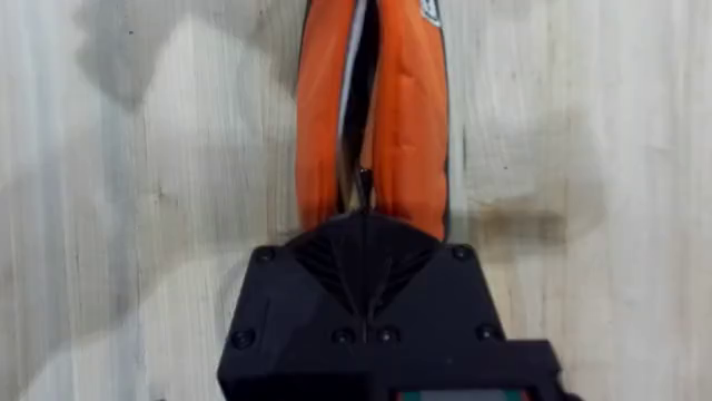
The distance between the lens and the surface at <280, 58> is 0.277 m.
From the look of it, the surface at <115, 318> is 0.286 m from the camera.
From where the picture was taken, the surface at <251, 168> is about 0.279 m away.
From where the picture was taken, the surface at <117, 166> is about 0.284 m away.
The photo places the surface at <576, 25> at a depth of 0.268 m.
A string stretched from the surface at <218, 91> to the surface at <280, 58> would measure 0.049 m.
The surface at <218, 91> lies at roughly 0.280 m from the camera.
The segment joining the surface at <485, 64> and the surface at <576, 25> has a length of 0.064 m.
